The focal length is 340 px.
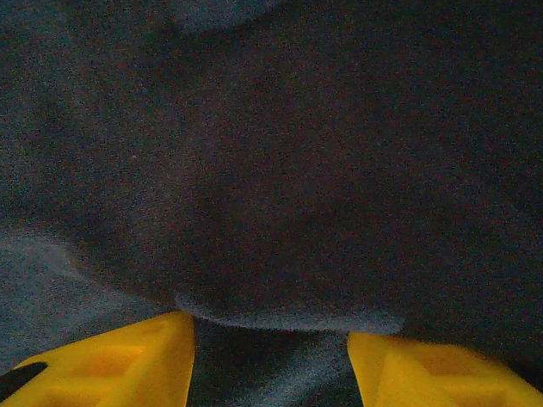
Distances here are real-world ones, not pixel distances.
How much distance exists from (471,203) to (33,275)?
0.124 m

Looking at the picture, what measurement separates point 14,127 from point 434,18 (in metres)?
0.110

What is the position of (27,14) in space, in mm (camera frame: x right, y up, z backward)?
(-62, 48, -85)

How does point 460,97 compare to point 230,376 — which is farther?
point 230,376

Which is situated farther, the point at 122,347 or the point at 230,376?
the point at 230,376

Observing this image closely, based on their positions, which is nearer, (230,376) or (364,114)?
(364,114)

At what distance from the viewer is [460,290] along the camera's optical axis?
0.071 metres

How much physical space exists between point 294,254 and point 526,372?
0.160 ft

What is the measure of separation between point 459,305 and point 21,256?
122mm

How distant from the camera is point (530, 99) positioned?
0.068 m

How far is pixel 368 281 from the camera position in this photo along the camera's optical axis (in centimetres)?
7.4

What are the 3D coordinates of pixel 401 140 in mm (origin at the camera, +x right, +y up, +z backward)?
(29, 14, -74)

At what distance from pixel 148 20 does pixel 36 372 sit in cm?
7.8

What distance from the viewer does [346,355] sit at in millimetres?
91

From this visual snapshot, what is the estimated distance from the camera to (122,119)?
8.8 cm

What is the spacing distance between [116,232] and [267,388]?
62 millimetres

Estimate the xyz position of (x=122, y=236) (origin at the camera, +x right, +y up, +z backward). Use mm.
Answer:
(-40, -9, -90)

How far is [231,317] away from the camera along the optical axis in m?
0.081

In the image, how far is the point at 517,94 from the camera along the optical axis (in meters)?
0.069

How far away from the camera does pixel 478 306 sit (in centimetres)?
7.0

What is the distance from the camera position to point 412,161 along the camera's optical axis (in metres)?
0.074
